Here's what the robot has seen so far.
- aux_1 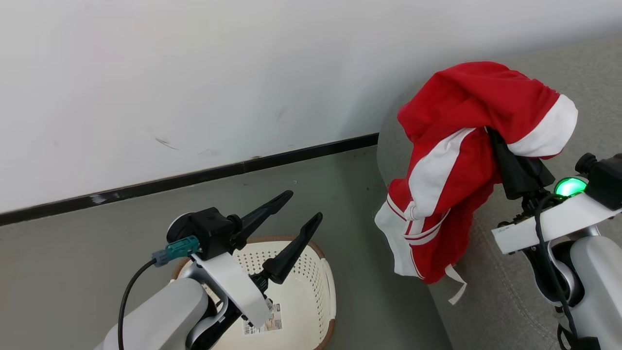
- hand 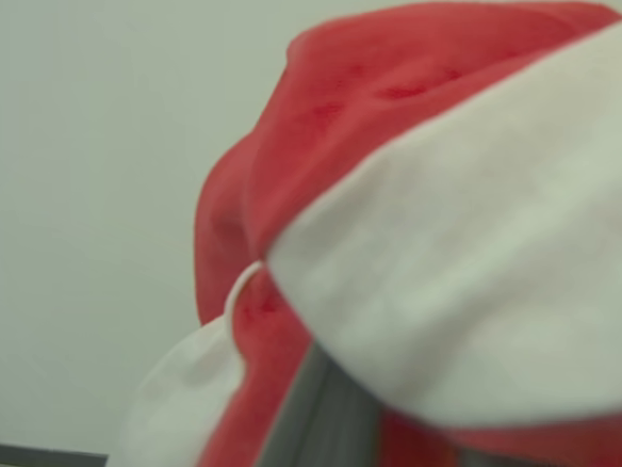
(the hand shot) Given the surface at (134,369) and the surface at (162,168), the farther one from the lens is the surface at (134,369).
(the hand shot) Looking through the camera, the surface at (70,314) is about 0.811 m away.
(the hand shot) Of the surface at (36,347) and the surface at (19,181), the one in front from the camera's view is the surface at (19,181).
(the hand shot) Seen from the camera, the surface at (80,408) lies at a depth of 0.903 m.
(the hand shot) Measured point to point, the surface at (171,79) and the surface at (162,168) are 0.107 m apart.
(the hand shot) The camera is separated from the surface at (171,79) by 0.582 m.
